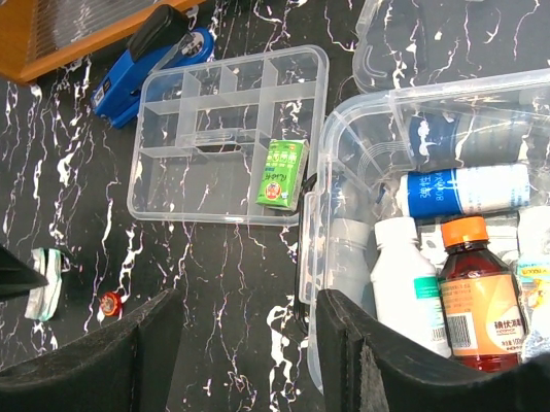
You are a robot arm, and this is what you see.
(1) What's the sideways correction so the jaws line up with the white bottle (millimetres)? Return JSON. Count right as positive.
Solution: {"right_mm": 99}
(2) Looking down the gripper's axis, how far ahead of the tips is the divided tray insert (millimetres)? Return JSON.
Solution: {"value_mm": 272}
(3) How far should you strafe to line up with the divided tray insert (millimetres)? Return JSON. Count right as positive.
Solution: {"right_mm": -102}
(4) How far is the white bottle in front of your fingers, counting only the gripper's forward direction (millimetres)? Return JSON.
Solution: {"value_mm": 76}
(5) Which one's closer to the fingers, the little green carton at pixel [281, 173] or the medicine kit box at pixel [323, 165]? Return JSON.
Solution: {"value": "medicine kit box"}
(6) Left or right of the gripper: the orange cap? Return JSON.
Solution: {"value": "right"}
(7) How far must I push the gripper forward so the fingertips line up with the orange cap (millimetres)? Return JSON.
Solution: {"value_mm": 95}
